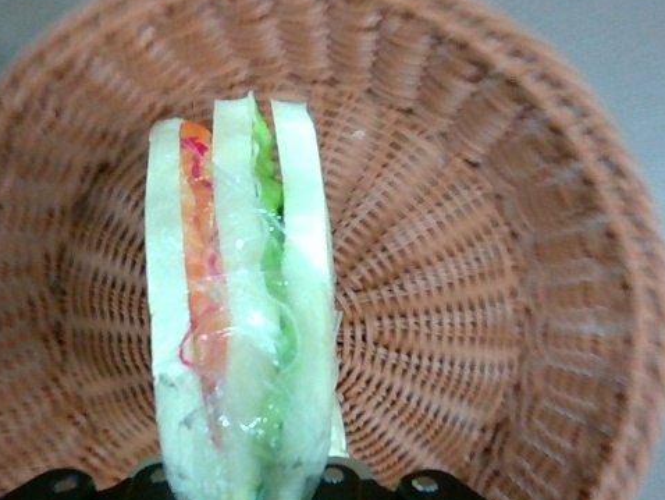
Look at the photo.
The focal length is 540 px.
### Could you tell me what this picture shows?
A plastic-wrapped sandwich with orange and green fillings is held by a gripper above a round brown woven basket.

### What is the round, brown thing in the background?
A wicker basket

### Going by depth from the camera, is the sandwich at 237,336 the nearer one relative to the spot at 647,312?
Yep

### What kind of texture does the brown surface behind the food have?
A woven texture

